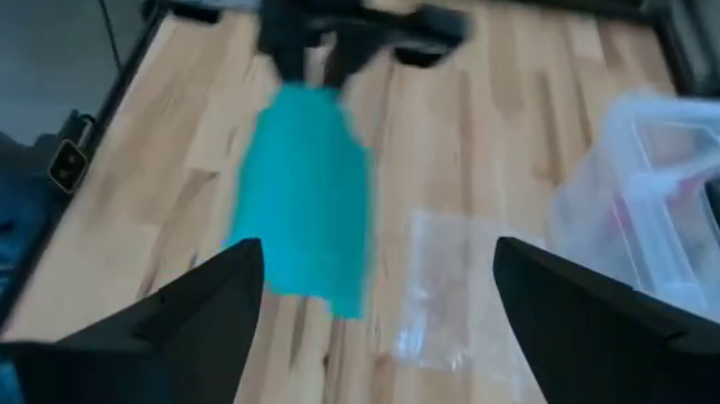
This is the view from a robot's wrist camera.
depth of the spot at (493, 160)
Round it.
0.50 m
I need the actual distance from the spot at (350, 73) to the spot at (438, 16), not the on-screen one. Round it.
0.06 m
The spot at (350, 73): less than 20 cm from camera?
no
